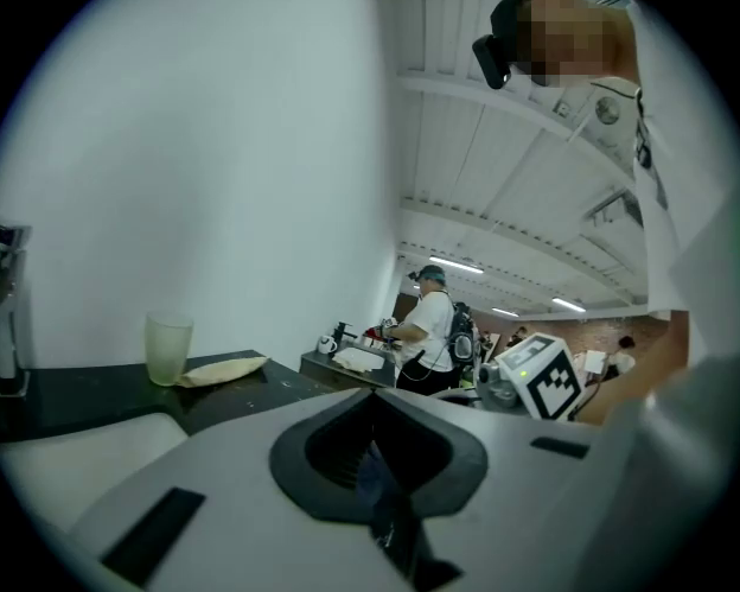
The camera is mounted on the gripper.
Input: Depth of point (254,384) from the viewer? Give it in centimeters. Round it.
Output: About 29 centimetres.
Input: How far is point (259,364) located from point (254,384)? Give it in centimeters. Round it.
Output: About 7 centimetres.
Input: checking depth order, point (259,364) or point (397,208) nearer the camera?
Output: Point (259,364).
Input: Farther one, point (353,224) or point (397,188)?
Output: Point (397,188).
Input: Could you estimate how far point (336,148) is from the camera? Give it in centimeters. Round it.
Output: About 62 centimetres.
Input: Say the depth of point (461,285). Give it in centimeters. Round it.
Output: About 445 centimetres.
